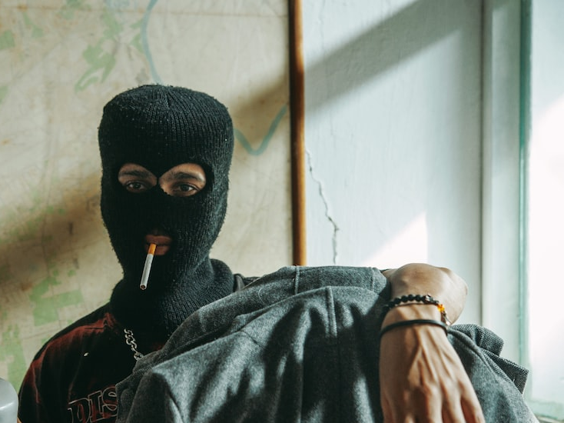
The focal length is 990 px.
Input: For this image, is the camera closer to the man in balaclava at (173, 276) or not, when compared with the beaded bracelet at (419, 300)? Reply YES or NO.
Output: NO
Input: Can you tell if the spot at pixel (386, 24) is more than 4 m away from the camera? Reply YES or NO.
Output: NO
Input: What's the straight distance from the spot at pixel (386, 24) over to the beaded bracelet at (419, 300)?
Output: ~0.79 m
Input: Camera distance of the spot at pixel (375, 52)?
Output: ~1.63 m
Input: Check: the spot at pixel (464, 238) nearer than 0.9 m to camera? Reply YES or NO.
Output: NO
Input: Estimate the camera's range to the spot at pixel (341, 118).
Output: ~1.61 m
